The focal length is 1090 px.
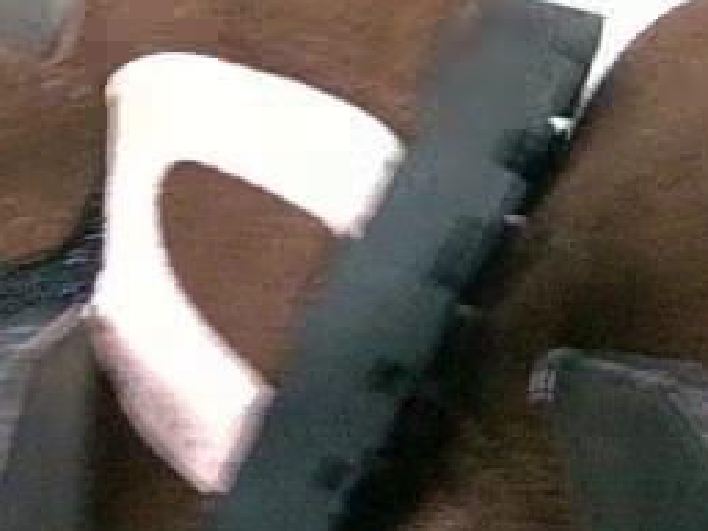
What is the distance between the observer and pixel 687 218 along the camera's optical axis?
114 millimetres

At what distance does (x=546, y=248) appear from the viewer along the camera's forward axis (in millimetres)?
118

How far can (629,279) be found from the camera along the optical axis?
115 millimetres

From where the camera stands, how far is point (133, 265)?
10.8cm

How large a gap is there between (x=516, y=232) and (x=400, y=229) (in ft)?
0.053

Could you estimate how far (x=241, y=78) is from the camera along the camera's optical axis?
113mm

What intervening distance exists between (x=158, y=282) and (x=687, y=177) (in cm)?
5.4

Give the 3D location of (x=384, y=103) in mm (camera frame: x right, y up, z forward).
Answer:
(3, 16, 112)

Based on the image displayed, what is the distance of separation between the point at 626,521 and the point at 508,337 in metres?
0.027

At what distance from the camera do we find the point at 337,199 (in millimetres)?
110

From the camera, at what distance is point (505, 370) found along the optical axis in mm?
117

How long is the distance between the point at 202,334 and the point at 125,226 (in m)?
0.014

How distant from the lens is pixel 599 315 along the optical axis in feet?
0.383

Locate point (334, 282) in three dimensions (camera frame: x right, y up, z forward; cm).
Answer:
(-0.2, -0.2, 10.7)

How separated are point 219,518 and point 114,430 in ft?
0.047

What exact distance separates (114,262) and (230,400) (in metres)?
0.018

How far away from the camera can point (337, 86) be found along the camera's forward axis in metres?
0.113

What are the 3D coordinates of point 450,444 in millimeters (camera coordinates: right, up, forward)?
(10, -18, 113)
